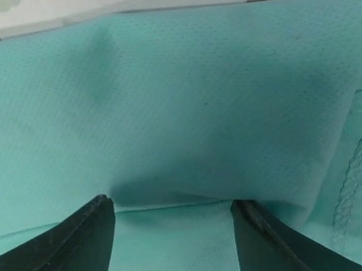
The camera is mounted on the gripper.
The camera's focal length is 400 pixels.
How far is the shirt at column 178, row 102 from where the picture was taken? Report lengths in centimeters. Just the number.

13.0

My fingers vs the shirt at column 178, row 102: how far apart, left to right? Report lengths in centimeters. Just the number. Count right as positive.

0.2

